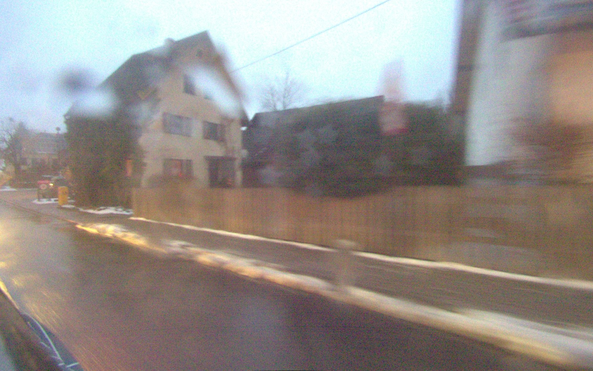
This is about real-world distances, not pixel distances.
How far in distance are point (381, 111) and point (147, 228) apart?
8.50 metres

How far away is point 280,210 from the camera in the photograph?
7234 millimetres

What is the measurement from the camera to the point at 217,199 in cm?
892

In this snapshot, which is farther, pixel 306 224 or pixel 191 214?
pixel 191 214

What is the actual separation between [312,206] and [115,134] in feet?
50.5

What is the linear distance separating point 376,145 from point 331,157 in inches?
35.3

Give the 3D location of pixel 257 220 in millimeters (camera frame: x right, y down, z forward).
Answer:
(-986, 1001, 8855)

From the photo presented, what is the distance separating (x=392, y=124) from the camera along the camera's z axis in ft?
18.3

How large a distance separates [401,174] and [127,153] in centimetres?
1631

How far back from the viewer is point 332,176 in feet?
19.9

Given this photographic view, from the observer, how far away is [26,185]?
50265mm

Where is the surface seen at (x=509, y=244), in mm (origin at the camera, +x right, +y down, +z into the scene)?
(3032, 813, 4301)

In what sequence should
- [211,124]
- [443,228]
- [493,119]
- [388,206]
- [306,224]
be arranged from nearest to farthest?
[443,228], [388,206], [306,224], [493,119], [211,124]

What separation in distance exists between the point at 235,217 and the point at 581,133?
23.4 feet

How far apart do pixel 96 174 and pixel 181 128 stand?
615 centimetres

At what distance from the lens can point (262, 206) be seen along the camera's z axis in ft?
25.2

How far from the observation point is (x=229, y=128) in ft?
73.6

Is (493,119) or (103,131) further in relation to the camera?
(103,131)

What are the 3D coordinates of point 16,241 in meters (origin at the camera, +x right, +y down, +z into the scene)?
(-7.90, 1.60, 8.83)

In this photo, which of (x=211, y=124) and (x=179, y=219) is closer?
(x=179, y=219)

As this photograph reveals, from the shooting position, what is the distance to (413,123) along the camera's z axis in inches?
218

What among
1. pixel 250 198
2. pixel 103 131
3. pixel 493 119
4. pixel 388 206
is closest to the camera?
pixel 388 206

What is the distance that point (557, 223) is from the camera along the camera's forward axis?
4.00 metres
